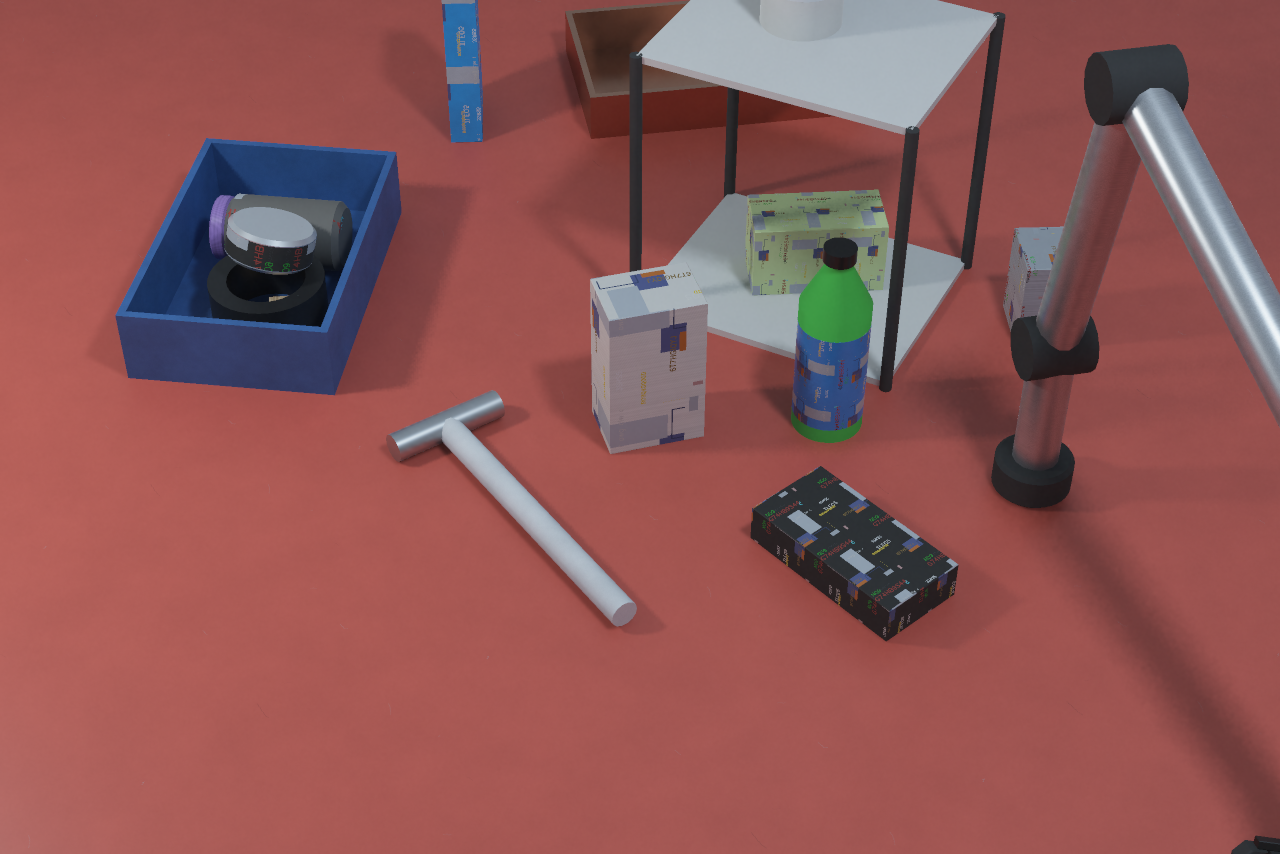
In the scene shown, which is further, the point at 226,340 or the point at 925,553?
the point at 226,340

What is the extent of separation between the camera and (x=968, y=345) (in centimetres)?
199.5

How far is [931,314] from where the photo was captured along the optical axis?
6.634ft

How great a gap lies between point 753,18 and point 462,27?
398 mm

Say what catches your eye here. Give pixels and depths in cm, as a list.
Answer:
- bottle [832,348]: 181.4 cm

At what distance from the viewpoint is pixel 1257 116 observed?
230.4 centimetres

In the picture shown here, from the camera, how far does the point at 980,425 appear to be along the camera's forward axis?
1.906m

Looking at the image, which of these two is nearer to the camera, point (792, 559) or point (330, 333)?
point (792, 559)

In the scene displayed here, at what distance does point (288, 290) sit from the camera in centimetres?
204.3

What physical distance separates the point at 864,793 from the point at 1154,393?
0.570m

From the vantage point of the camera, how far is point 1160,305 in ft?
6.704

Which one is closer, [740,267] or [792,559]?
[792,559]

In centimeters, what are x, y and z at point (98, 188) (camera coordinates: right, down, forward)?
(-57.6, -25.4, 219.1)

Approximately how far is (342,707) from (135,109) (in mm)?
940

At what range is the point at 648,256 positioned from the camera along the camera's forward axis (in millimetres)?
2102

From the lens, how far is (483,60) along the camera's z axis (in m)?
2.390

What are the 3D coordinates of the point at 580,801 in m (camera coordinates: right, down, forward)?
(-0.045, 0.286, 1.574)

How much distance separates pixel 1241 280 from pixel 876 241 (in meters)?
0.623
